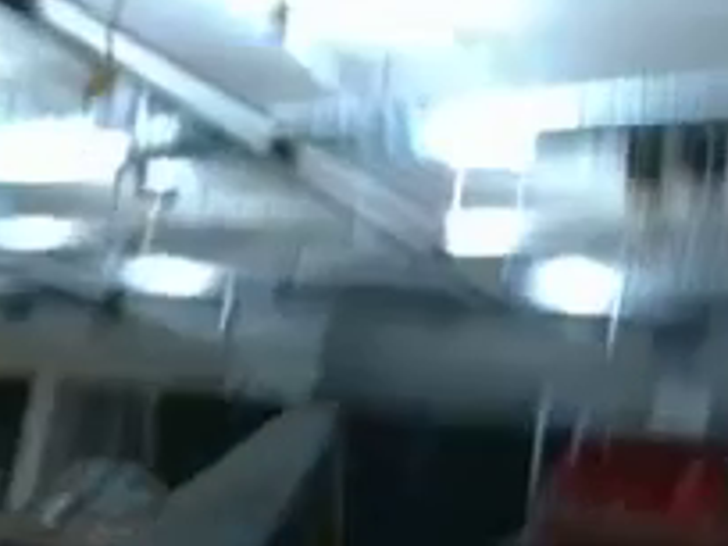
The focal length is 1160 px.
**Question:** What distance separates point (258,280) from the camera (m)?
**Answer:** 5.40 meters.

**Question:** Estimate the distance between the camera and point (440,497). I need it in m.
**Answer:** 4.65 meters.

**Question:** Range to point (540,451) (m)?
**Answer:** 4.70 meters.

**Question:** Which is the far one, point (98,16) or point (297,194)?
**Answer:** Point (297,194).

